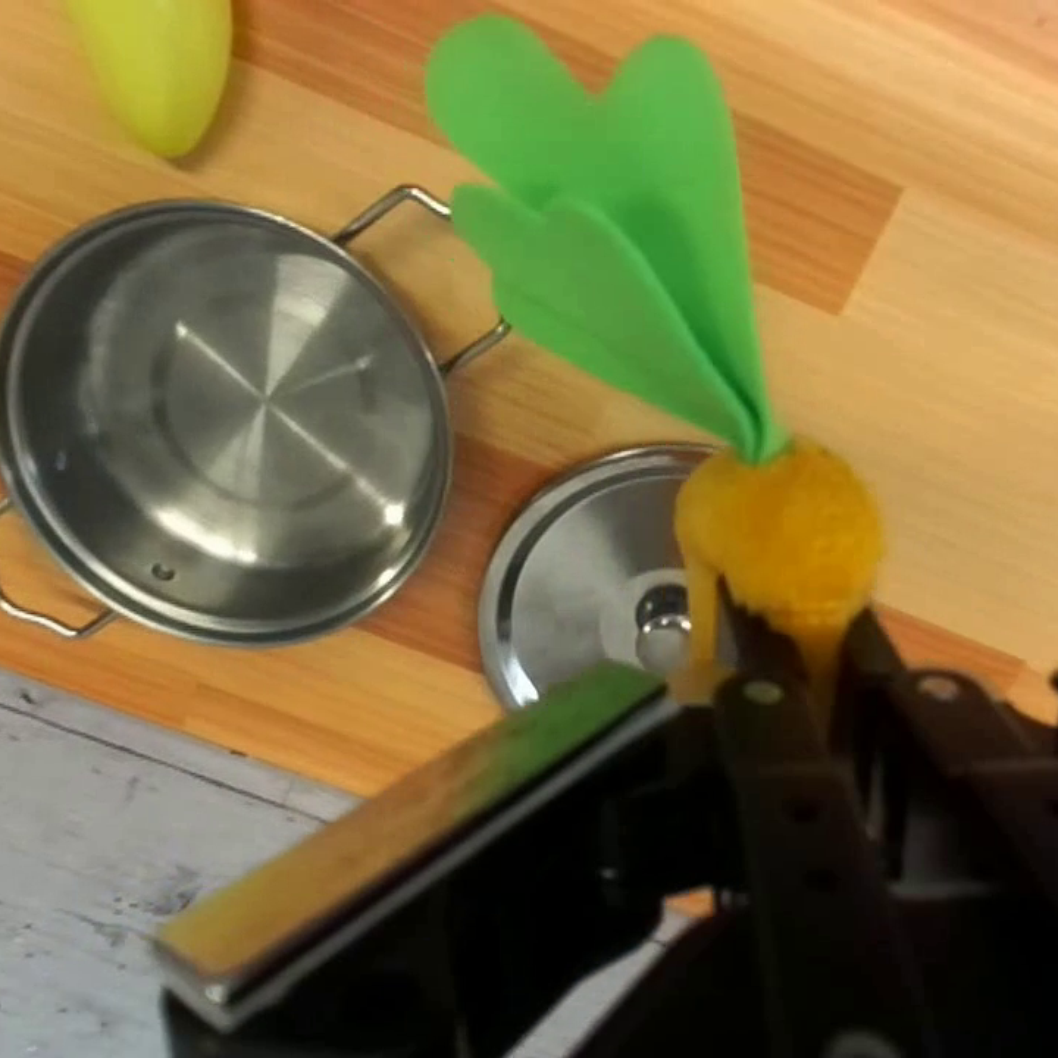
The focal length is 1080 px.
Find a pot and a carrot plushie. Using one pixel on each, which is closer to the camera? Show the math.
Pot: at (266, 397), depth ≈ 26.0 cm
Carrot plushie: at (788, 531), depth ≈ 15.3 cm
Comparison: 15.3 < 26.0
Answer: carrot plushie
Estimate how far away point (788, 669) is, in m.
0.135
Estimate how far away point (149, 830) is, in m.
0.265
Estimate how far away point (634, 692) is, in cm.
12.4
